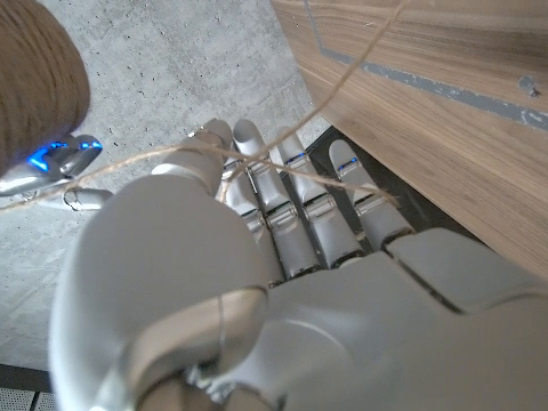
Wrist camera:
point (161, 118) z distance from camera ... 0.73 m
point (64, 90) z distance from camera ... 0.11 m
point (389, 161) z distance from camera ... 0.58 m
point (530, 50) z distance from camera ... 0.21 m
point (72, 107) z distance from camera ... 0.12 m
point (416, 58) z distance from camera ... 0.33 m
